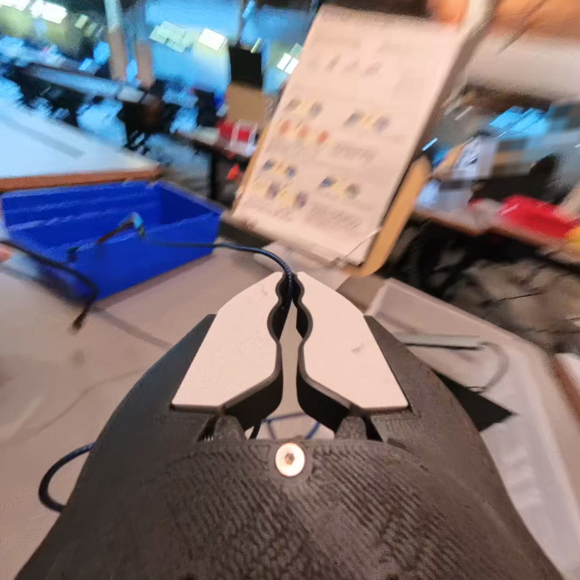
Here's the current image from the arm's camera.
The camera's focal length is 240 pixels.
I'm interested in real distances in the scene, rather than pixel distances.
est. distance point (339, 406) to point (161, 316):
39.8 cm
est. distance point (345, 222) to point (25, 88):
537.1 cm
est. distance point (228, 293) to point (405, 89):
49.9 cm
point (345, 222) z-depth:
46.5 cm
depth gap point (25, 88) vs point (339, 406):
325.8 cm
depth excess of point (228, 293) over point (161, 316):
8.4 cm
